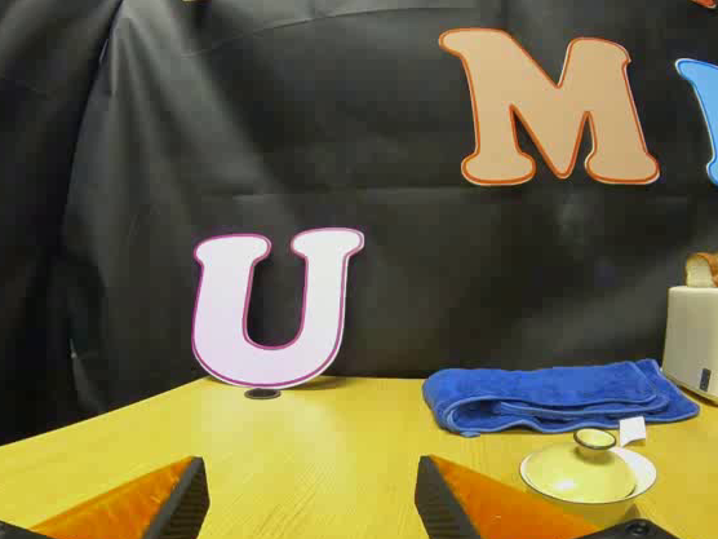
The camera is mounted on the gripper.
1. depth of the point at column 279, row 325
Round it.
about 0.77 m
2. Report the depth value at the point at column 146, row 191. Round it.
about 0.81 m
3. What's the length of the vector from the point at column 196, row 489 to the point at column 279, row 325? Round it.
about 0.66 m
